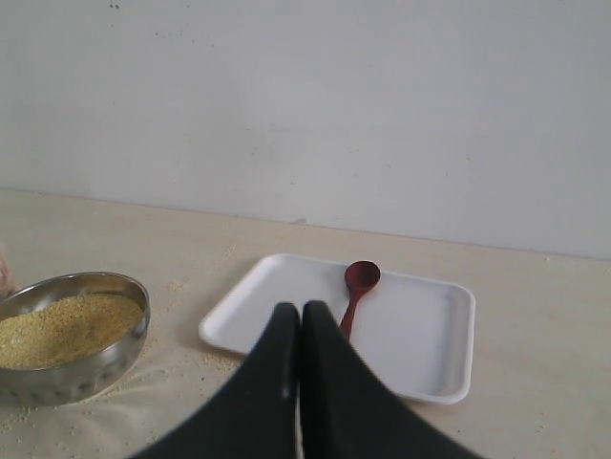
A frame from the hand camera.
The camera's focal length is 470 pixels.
<question>is the point at (369, 349) behind the point at (533, 199) depth-wise</question>
<answer>nope</answer>
<question>Pick the nearer of the point at (153, 306) and the point at (317, 74). Reply in plain English.</question>
<answer>the point at (153, 306)</answer>
<question>Depth reading at the point at (357, 330)? Reply in plain English.</question>
<answer>Somewhere near 49.4 cm.</answer>
